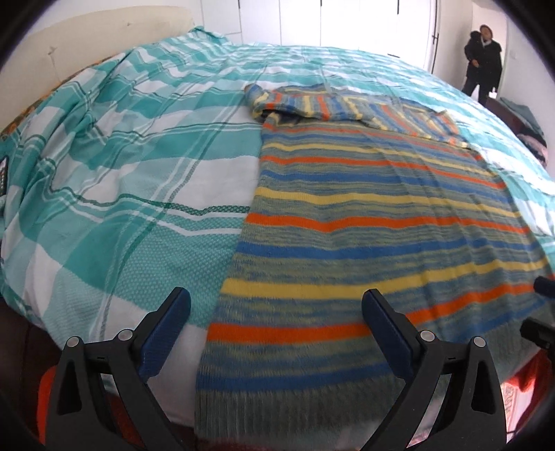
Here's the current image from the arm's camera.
(1) Is pixel (392, 339) further back in the scene than pixel (198, 238)? Write 1 for yes and 0 for no.
Solution: 0
(2) Range to the striped knit sweater seen at (364, 215)? (in cm) Roughly is fine.
Solution: Looks like 16 centimeters.
(3) Which has the larger distance to the camera, pixel (325, 85) or pixel (300, 217)?
Solution: Pixel (325, 85) lies farther out.
(4) how far pixel (325, 85) from the striped knit sweater seen at (364, 215)
(in cm) Roughly is fine.
Solution: ~39 centimeters
